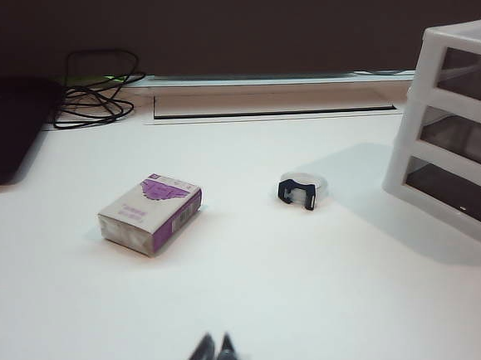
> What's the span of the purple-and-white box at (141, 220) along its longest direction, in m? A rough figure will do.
It's 0.08 m long.
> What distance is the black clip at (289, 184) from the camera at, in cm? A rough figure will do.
About 38 cm from the camera.
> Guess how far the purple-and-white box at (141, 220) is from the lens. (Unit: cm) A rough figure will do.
Maybe 30 cm.
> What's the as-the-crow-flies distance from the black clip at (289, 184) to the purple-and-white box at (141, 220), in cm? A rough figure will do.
Estimated: 15 cm.
